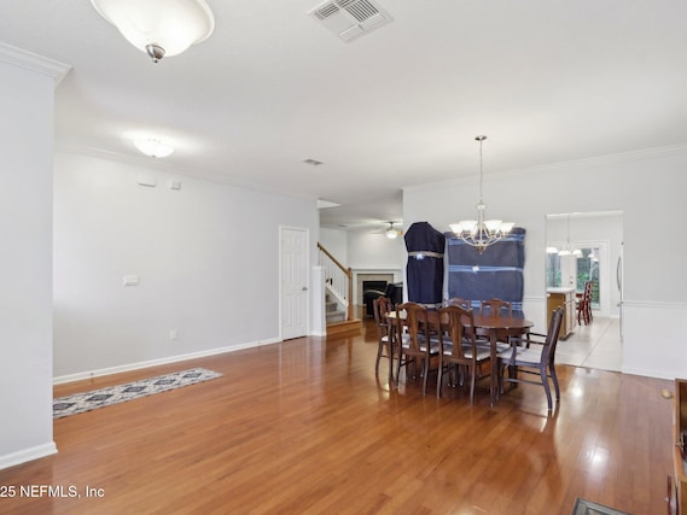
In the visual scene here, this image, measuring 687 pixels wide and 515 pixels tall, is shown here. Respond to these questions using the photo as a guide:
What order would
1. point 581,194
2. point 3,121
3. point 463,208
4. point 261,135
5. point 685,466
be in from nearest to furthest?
point 685,466 < point 3,121 < point 261,135 < point 581,194 < point 463,208

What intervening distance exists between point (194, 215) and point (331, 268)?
406 centimetres

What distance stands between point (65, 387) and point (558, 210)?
6.52 m

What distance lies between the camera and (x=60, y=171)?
440 centimetres

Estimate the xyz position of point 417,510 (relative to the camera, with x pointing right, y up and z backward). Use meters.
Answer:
(0.40, -1.37, -2.00)

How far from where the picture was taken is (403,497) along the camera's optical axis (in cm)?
212

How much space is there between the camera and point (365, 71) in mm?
2726

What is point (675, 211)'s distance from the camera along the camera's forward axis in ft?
14.1

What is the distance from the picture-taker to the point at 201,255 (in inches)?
225

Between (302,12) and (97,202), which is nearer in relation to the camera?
(302,12)

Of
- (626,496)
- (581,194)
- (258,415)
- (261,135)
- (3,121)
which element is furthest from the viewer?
(581,194)

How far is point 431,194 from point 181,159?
12.7 feet

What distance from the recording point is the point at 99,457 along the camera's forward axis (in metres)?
2.68

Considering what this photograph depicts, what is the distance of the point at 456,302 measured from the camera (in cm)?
513

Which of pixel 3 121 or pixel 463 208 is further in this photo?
pixel 463 208

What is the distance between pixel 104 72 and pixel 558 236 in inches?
430

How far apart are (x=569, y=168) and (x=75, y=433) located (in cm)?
619

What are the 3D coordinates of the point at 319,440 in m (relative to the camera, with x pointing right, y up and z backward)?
(-0.18, -1.40, -2.85)

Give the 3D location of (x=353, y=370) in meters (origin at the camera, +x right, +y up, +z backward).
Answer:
(0.13, -1.46, -4.80)

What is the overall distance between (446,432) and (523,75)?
2.83 meters

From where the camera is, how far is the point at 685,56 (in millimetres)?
2450

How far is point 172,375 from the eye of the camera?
4651 millimetres

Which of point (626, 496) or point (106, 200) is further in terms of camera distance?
point (106, 200)
